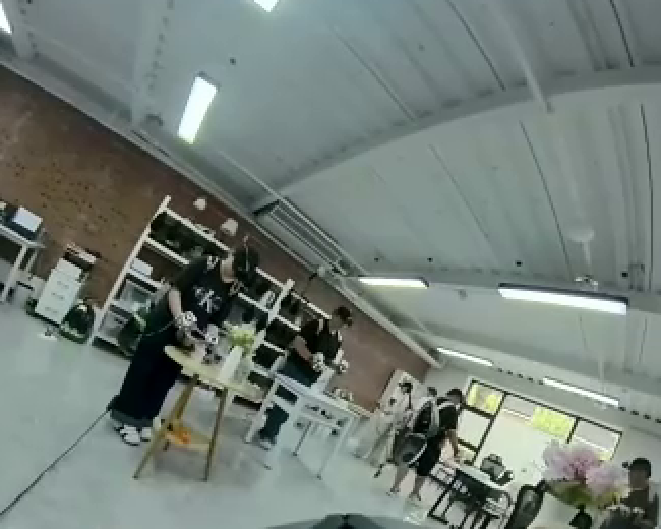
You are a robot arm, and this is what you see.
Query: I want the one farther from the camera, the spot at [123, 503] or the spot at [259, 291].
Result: the spot at [259, 291]
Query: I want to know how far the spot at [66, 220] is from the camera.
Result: 3.4 m
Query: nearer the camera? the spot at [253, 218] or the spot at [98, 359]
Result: the spot at [98, 359]
